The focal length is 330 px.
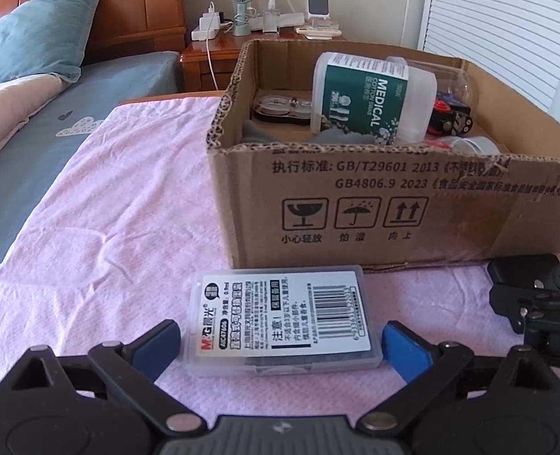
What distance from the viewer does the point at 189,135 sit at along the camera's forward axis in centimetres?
29.2

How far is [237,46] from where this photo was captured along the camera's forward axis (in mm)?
782

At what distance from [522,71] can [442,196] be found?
0.732 metres

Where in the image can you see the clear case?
(282, 320)

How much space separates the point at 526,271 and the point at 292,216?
15.4cm

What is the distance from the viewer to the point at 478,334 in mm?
148

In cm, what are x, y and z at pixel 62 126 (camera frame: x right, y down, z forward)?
(-42.3, -20.3, 52.8)

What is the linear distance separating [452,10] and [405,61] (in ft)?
2.801

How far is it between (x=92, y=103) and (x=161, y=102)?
380 millimetres

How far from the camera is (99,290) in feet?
0.548

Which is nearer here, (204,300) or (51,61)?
(204,300)

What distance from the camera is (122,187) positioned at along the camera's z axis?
0.237 m

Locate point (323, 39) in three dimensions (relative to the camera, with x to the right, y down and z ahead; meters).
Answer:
(0.127, -0.561, 0.871)

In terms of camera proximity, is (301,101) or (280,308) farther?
(301,101)

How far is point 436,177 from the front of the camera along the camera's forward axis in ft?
0.442

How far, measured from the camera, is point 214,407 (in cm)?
12.5

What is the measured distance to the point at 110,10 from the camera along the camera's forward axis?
0.784 m

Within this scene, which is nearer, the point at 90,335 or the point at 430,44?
the point at 90,335
